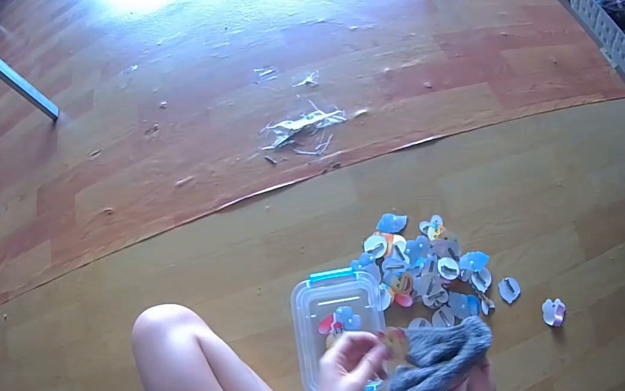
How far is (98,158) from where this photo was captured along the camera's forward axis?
76.2 cm

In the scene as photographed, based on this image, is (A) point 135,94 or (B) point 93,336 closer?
(B) point 93,336

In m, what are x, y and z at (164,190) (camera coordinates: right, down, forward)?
(-0.299, -0.018, 0.705)

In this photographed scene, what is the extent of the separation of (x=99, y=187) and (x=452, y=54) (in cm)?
85.7

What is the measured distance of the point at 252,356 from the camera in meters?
0.580

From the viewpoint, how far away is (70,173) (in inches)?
30.19

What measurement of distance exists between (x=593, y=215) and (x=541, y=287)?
8.20 inches

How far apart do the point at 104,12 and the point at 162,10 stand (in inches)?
10.81

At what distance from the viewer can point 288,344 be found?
1.903 feet

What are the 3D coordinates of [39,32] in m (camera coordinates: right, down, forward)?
(-1.035, -0.712, 1.036)

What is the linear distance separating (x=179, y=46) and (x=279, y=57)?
0.943 ft

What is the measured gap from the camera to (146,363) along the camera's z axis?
1.464ft

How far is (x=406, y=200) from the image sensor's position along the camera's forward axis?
63.9 centimetres

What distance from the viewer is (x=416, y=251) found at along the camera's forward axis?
588 mm

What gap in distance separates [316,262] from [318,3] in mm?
676

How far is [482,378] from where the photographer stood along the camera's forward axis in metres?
0.356

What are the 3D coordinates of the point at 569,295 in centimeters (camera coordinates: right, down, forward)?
(48.0, 15.8, 53.4)

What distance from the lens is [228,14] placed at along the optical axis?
0.889 metres

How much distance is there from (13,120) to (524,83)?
1466 millimetres
